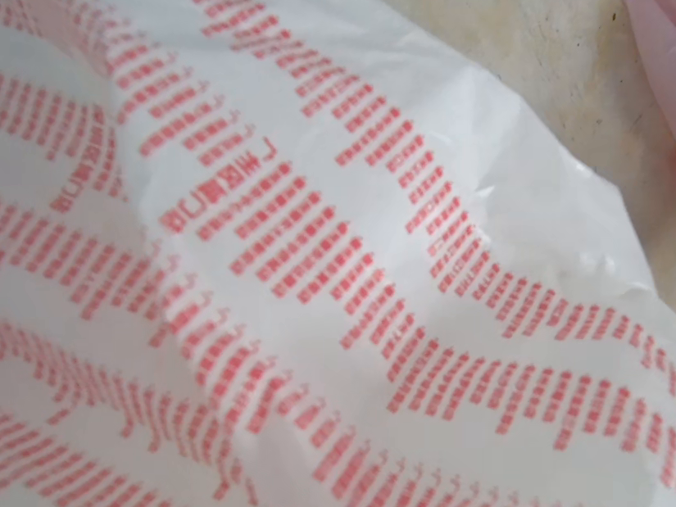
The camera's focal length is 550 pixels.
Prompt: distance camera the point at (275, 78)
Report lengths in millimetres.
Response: approx. 102 millimetres

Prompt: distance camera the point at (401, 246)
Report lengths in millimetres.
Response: approx. 93 millimetres

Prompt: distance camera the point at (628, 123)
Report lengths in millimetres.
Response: approx. 313 millimetres

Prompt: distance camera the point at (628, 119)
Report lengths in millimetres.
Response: approx. 313 millimetres

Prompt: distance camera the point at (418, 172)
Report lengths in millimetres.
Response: approx. 96 millimetres

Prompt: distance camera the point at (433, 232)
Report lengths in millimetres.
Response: approx. 94 millimetres

